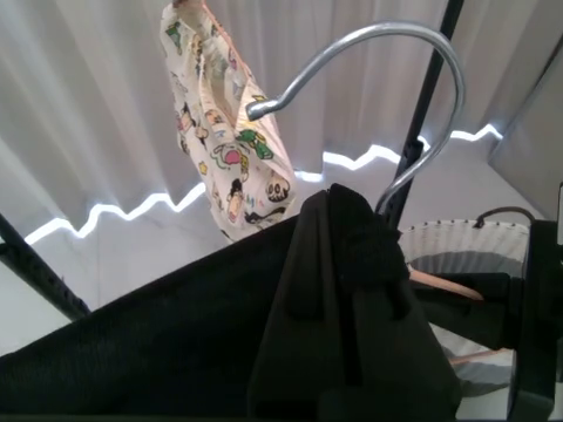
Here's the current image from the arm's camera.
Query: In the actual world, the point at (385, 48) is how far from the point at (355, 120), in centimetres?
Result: 30.7 cm
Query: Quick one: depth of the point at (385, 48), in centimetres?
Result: 130.1 cm
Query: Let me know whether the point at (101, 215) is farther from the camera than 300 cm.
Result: no
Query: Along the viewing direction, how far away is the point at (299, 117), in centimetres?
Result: 139.1 cm
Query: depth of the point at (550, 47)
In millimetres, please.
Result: 1411 mm
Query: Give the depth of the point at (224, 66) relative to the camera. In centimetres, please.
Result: 48.7 cm
